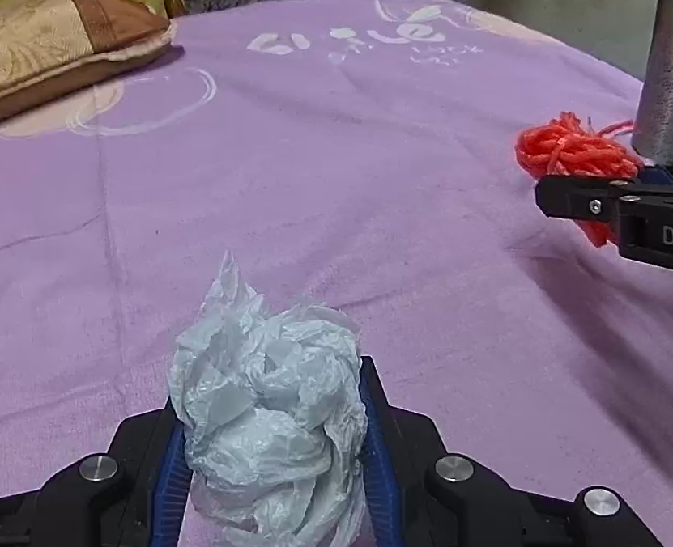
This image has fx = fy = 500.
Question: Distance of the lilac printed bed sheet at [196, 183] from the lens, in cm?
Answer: 31.5 cm

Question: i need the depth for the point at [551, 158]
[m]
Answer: 0.205 m

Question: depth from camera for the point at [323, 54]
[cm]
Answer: 50.1 cm

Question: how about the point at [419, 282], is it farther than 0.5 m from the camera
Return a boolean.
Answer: False

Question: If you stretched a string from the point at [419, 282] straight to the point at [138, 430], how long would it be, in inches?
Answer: 7.0 in

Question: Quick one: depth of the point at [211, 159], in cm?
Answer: 33.9 cm

